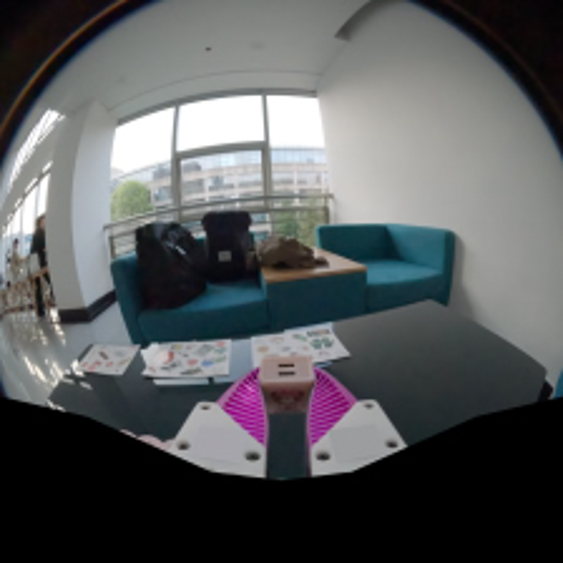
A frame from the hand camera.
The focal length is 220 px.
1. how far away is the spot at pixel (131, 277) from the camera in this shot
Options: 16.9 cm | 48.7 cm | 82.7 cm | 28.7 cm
82.7 cm
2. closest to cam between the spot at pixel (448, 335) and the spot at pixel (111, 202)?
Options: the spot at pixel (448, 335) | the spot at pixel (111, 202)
the spot at pixel (448, 335)
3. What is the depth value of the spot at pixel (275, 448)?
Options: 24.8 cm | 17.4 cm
24.8 cm
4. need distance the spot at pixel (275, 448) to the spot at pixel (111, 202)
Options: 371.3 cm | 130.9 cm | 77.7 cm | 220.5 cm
371.3 cm
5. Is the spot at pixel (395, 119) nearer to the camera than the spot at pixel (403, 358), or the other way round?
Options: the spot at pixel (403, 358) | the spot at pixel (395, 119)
the spot at pixel (403, 358)
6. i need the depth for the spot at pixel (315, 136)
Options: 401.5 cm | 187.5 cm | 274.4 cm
274.4 cm
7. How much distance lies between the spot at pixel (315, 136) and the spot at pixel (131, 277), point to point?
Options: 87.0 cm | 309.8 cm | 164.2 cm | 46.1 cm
309.8 cm
